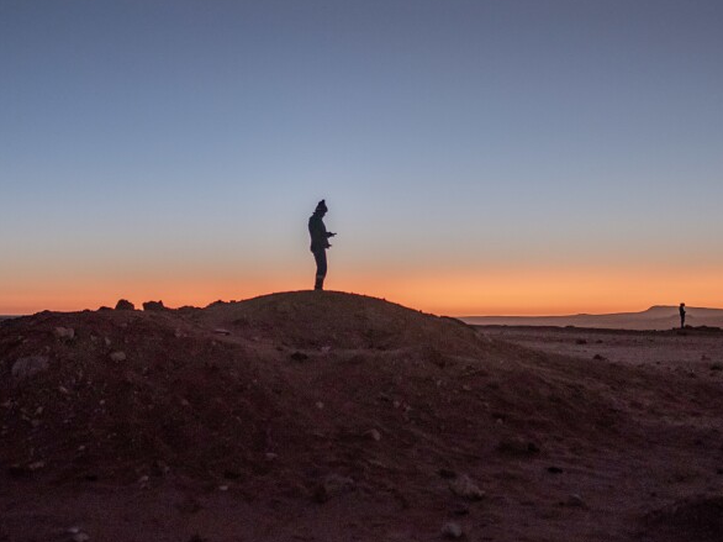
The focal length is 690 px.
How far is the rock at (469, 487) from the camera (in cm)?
635.2
